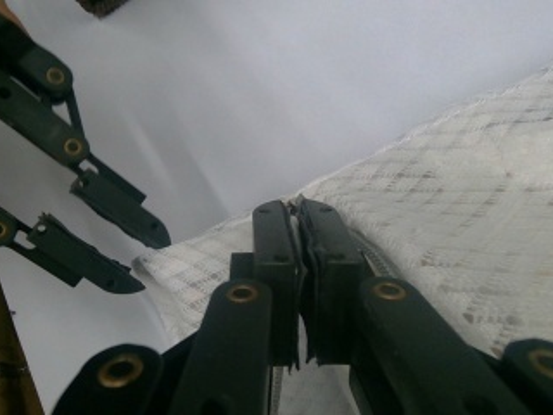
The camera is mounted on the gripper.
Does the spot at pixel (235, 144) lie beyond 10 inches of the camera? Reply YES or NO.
NO
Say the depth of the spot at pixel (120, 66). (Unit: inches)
8.6 inches
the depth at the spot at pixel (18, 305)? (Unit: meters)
0.187 meters
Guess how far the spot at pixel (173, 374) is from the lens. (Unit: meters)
0.058 meters
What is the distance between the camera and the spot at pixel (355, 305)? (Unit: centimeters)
7.3 centimeters
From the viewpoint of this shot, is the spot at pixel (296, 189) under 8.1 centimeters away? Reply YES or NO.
NO
